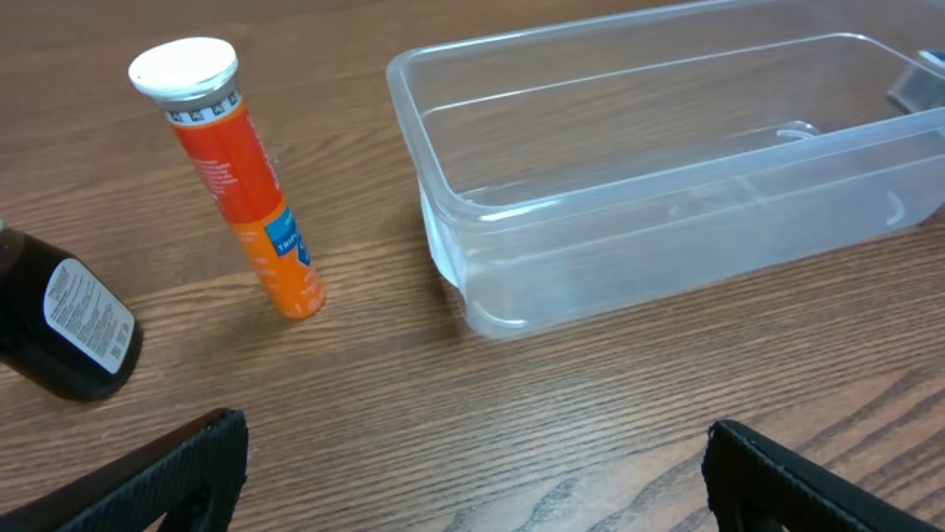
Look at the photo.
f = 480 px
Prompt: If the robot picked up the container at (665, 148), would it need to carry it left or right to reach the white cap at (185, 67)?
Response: left

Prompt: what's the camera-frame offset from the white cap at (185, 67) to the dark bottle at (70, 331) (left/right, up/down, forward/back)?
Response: left by 76 millimeters, down by 95 millimeters, forward by 44 millimeters

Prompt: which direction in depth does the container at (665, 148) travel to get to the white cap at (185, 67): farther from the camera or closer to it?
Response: closer

